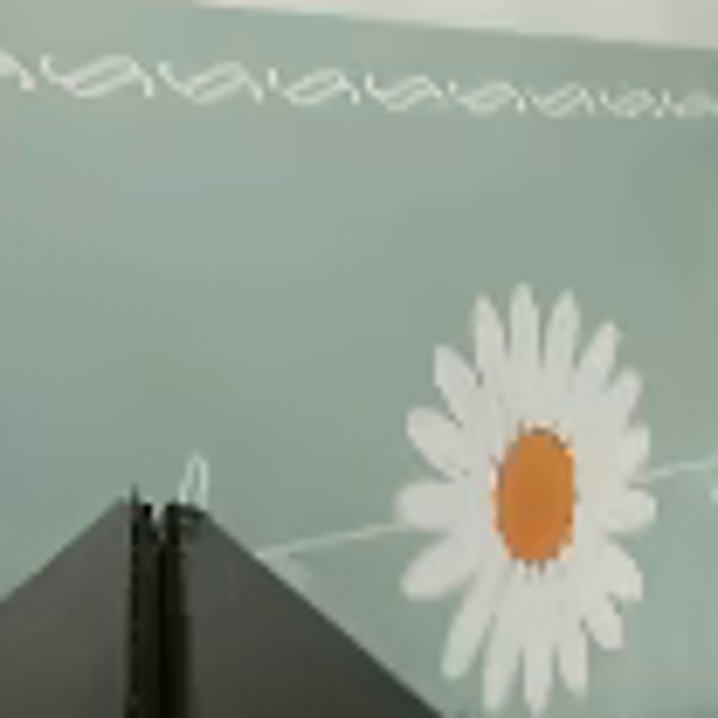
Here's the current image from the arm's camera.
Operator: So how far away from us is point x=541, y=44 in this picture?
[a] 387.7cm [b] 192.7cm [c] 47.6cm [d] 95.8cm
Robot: [c]
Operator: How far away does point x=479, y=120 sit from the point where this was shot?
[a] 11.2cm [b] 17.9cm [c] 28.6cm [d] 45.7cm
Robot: [d]
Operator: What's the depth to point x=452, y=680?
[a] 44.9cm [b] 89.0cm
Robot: [a]
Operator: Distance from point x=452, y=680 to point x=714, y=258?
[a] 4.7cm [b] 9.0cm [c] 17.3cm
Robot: [c]
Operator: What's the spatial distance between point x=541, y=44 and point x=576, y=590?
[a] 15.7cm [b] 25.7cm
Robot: [a]
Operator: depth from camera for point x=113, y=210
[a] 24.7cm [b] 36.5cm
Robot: [b]
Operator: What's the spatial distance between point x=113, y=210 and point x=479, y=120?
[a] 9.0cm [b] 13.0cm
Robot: [b]
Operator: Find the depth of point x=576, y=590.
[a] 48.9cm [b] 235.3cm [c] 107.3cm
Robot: [a]
